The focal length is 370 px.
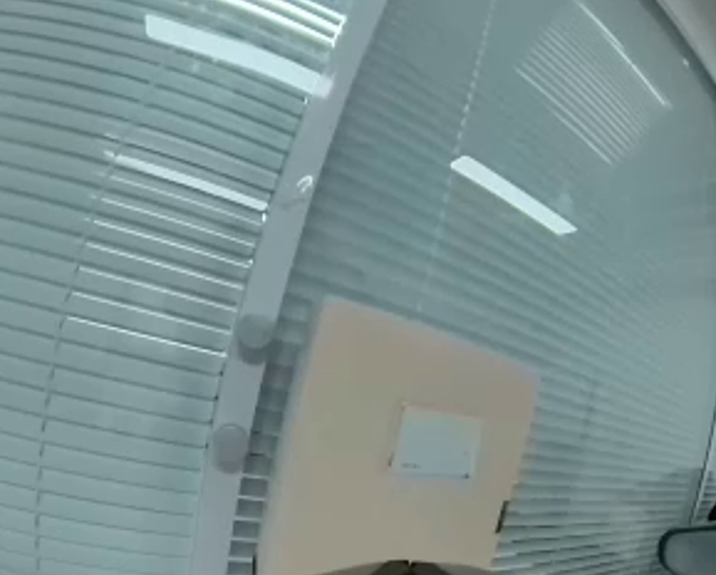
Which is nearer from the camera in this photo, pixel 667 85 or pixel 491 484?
pixel 491 484

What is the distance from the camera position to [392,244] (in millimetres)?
418

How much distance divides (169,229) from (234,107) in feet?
0.455

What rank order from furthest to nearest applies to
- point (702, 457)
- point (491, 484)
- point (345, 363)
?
point (702, 457)
point (491, 484)
point (345, 363)

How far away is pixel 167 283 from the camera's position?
0.330m

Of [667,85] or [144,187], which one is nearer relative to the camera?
[144,187]

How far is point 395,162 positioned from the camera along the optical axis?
1.422ft

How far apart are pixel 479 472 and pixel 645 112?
860 mm

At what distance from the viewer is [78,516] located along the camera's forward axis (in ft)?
0.855

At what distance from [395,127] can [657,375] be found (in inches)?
26.22

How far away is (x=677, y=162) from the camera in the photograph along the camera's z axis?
28.22 inches

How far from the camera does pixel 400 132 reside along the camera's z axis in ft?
1.447

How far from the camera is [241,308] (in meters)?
0.320

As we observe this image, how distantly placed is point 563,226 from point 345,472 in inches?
18.90

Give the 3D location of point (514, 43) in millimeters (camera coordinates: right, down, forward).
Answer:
(230, -401, 541)

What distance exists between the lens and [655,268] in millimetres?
618

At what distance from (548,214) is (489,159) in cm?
12.4

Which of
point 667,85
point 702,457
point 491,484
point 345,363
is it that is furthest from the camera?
point 667,85

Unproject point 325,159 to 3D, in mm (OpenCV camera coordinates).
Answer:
(-35, -135, 403)

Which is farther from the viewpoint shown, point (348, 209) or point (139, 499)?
point (348, 209)

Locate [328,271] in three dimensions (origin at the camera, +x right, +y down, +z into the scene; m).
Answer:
(-0.030, -0.017, 0.386)

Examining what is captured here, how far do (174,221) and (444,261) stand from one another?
287 mm

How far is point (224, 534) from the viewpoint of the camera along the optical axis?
0.922ft
